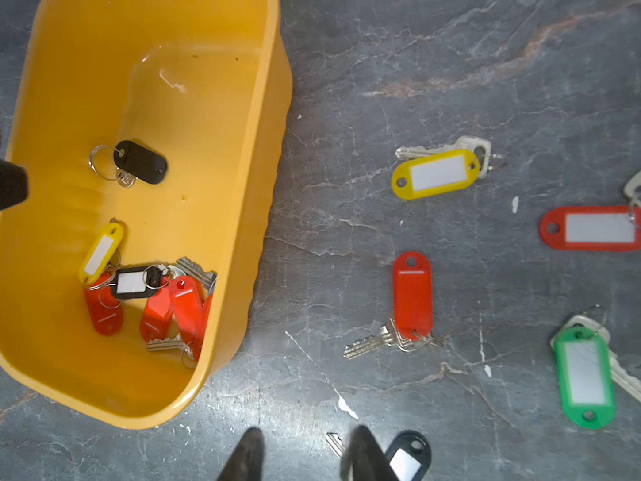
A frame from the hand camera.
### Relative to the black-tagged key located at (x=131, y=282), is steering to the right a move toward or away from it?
away from

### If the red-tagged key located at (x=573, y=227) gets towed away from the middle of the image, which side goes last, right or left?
left

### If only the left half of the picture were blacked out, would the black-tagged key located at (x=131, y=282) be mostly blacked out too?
yes

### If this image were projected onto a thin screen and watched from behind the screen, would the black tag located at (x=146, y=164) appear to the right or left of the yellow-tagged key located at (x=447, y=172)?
right

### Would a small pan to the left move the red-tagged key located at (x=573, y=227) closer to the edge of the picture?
yes

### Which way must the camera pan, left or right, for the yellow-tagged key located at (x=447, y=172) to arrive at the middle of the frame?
right

